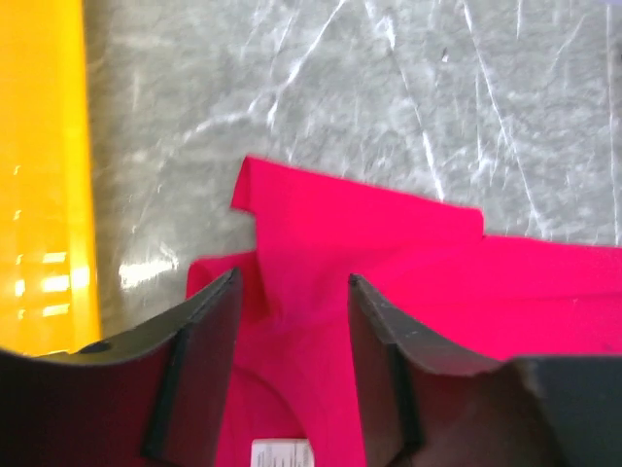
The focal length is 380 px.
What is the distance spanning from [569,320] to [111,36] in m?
0.461

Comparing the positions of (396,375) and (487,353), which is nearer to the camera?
(396,375)

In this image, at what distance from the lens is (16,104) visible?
0.741 feet

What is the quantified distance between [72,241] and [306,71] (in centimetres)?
21.4

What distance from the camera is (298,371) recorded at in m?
0.267

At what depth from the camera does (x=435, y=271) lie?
31.5 centimetres

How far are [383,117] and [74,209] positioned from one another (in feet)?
0.803

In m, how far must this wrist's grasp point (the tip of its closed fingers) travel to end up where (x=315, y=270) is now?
0.122

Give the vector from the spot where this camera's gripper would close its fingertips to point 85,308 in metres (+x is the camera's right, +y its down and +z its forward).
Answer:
(-0.100, 0.017, 0.028)

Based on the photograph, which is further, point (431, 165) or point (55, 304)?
point (431, 165)

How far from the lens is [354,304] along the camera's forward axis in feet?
0.425

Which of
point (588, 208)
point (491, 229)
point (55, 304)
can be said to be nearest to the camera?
point (55, 304)

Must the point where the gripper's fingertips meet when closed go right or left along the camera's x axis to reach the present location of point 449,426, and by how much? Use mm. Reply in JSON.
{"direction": "right", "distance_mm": 25}

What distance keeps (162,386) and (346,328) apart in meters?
0.222

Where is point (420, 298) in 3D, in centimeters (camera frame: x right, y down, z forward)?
(9.0, 5.1, 30.9)

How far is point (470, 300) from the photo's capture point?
0.327 m

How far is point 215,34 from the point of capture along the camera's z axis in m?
0.281

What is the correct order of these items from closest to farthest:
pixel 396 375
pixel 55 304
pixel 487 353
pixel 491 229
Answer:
pixel 396 375
pixel 55 304
pixel 487 353
pixel 491 229

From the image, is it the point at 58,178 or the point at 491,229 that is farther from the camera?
the point at 491,229

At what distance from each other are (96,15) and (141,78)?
5.0 centimetres

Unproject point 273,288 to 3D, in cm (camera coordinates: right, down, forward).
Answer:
(-2.4, 3.6, 25.9)

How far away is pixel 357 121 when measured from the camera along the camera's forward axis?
12.44 inches

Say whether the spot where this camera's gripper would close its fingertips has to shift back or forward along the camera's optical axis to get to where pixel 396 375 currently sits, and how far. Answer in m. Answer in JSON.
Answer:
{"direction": "back", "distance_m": 0.080}

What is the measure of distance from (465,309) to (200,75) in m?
0.282

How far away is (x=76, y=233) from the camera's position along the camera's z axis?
181 millimetres

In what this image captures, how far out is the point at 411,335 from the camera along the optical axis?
86mm

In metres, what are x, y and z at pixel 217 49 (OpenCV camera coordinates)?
(-0.069, -0.139, 0.280)
